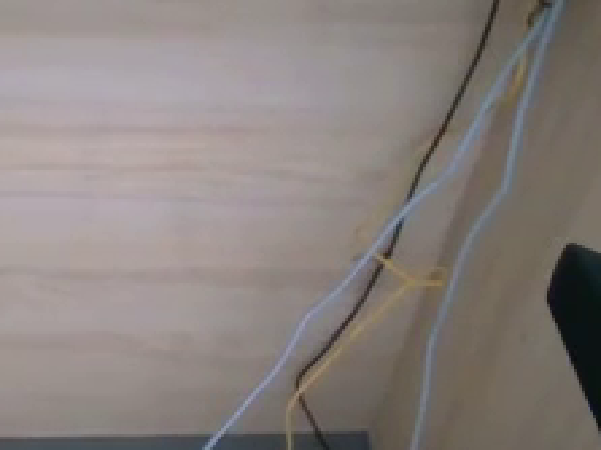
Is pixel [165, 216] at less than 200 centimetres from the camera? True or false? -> true
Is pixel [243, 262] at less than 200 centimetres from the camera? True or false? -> true
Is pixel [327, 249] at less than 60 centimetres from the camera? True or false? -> false
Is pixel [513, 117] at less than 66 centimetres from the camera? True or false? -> false
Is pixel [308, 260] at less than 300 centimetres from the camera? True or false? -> true
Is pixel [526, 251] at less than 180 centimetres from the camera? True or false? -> true
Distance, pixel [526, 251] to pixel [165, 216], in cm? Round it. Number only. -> 36
